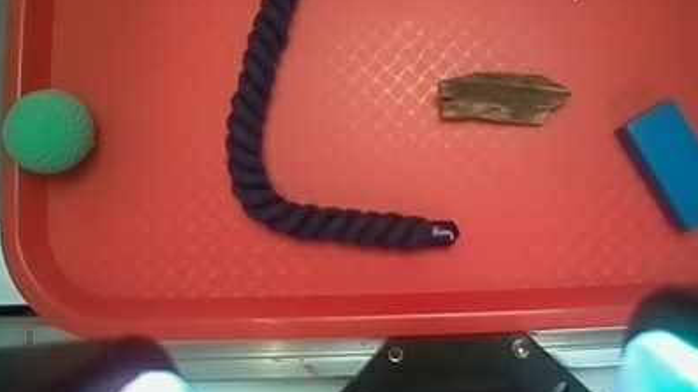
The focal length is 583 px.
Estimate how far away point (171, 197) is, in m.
0.276
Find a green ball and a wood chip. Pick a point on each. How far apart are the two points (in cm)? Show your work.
Green ball: at (50, 132), depth ≈ 25.2 cm
Wood chip: at (501, 101), depth ≈ 27.0 cm
Offset in the image plane ≈ 20.4 cm
Depth offset = 27.0 − 25.2 = 1.8 cm
Total distance = √(offset in the image plane² + depth offset²) = √(20.4² + 1.8²) = 20.5 cm
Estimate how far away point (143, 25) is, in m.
0.283
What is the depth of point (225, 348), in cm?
26.9
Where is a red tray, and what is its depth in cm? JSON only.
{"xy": [412, 306], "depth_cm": 26.7}
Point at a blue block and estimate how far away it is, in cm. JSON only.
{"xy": [674, 164], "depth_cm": 27.1}
